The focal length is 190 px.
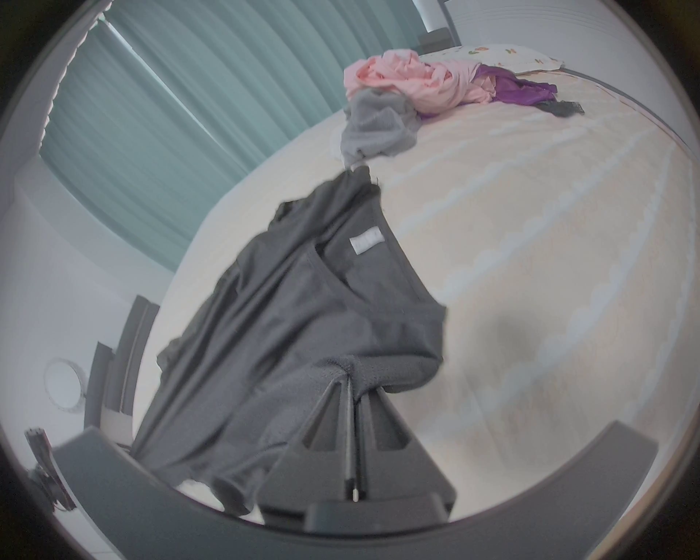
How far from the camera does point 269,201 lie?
419 millimetres

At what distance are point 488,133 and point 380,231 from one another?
0.767 ft

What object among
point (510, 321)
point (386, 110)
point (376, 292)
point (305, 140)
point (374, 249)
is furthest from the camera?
point (305, 140)

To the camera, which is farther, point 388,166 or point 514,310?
point 388,166

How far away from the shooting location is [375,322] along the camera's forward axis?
13.1cm

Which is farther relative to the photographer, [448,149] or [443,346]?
[448,149]

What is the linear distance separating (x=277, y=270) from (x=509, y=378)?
223 mm

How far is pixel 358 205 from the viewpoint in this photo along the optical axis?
0.206 m

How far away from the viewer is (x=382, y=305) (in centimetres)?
13.7

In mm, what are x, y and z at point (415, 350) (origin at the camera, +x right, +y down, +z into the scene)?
(42, 44, 111)

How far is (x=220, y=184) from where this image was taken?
1.249m

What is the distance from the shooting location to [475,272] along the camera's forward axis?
12.3cm

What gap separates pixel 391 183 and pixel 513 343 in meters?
0.213

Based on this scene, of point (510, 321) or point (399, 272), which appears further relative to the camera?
point (399, 272)

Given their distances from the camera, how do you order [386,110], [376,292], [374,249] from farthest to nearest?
[386,110] → [374,249] → [376,292]

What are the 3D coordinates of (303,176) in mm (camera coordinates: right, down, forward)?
(-103, -236, 391)

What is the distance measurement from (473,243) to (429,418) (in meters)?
0.131

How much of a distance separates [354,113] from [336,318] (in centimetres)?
32.8

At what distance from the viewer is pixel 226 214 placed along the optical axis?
662 millimetres

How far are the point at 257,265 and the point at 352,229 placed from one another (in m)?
0.136

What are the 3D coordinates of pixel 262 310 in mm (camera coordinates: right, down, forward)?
(-96, 33, 196)

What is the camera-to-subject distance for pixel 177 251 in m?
1.614

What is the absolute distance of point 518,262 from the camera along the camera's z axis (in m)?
0.109
